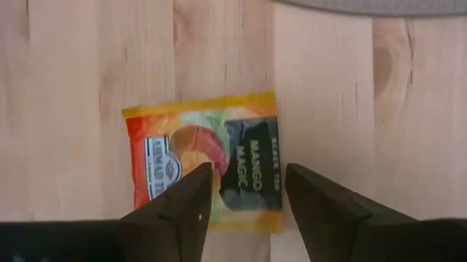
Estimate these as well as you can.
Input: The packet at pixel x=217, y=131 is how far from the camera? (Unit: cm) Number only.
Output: 10.1
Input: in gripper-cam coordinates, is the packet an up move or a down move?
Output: up
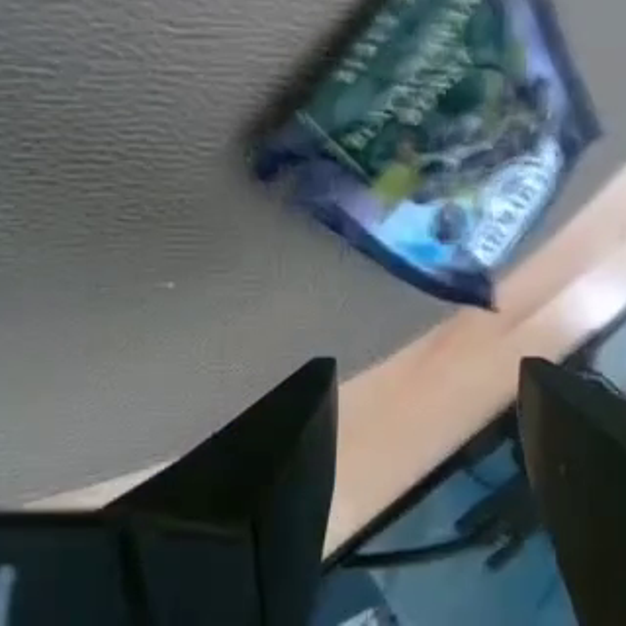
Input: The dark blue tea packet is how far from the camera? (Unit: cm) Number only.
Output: 12.6
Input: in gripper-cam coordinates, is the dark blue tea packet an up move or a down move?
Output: up
